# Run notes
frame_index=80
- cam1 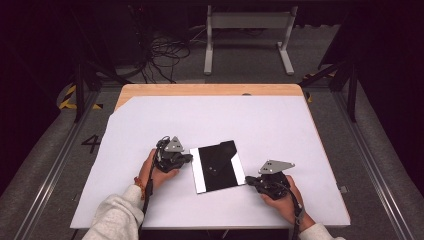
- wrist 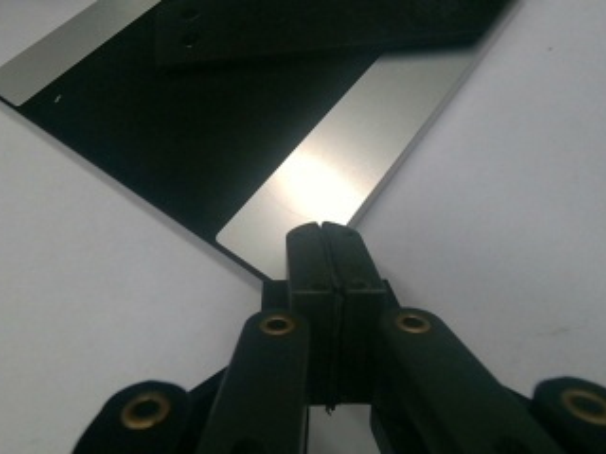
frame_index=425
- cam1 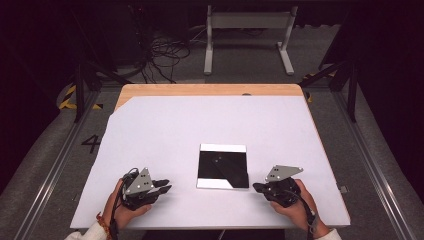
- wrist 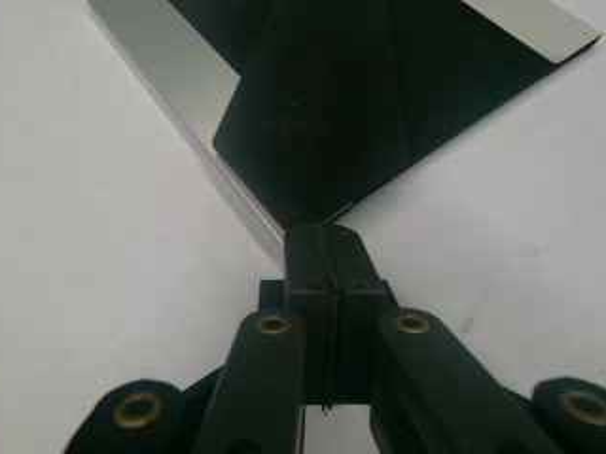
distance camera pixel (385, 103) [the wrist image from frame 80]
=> approximately 14.6 cm
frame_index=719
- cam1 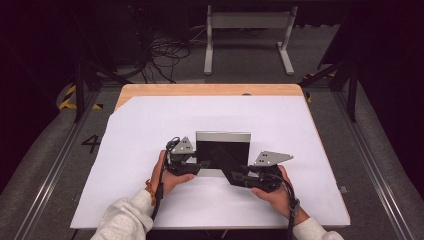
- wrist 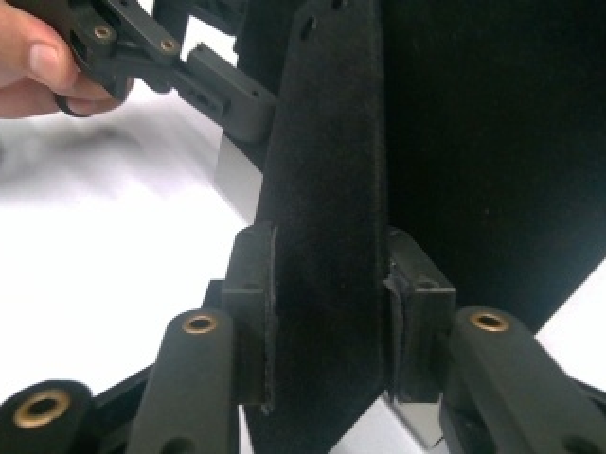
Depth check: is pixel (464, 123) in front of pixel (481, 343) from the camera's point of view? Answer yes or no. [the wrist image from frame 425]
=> no
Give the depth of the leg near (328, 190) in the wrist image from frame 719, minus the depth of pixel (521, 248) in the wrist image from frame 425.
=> -4.7 cm
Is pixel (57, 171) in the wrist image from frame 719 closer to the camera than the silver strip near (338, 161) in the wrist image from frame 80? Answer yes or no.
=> no
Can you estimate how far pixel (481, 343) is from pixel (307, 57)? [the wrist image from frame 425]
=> approximately 12.6 cm
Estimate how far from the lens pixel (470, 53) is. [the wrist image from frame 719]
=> approximately 10.8 cm
